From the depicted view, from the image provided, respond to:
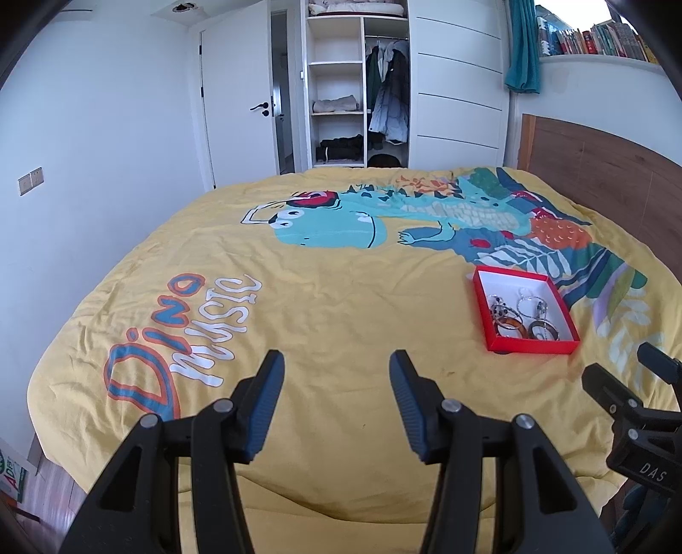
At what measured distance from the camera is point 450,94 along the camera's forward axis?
1.231 m

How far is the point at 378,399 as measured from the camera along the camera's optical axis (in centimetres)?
32.7

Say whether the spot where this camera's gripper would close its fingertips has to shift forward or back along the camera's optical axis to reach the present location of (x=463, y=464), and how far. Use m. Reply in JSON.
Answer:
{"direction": "back", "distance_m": 0.079}

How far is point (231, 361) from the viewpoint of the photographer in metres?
0.372

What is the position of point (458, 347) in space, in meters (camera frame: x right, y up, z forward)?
(0.197, -0.097, 0.390)

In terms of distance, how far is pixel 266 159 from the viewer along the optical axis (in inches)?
71.38

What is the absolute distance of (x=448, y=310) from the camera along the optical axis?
1.507 ft

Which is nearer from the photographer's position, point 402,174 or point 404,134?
point 402,174

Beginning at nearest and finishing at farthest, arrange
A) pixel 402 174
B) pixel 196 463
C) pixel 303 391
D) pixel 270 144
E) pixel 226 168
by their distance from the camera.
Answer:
pixel 196 463 < pixel 303 391 < pixel 402 174 < pixel 270 144 < pixel 226 168

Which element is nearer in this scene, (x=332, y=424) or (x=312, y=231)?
(x=332, y=424)

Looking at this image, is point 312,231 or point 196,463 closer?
point 196,463

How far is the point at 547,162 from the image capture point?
0.986 m

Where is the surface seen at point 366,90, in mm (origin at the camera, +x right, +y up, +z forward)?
(187, 1294, 1352)

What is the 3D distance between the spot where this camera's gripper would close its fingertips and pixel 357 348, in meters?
0.279

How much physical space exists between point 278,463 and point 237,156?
7.384 ft

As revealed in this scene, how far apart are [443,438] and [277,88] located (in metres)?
2.173

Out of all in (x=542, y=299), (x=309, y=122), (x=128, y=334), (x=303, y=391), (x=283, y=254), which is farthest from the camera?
(x=309, y=122)

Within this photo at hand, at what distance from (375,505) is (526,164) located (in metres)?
1.787

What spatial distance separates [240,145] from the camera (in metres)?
1.822

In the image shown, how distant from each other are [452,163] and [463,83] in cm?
60.1

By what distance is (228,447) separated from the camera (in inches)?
2.46

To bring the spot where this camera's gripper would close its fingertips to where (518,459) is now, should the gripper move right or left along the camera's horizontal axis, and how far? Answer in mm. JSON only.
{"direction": "right", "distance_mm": 52}

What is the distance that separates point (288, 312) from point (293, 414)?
20.6cm

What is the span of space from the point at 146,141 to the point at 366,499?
2.204m

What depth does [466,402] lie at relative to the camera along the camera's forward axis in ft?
1.010

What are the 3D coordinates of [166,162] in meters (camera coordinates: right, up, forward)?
(-1.368, 1.003, 1.592)

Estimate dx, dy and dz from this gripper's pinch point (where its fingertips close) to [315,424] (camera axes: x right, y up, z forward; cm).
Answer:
(-2.8, -13.5, 16.5)
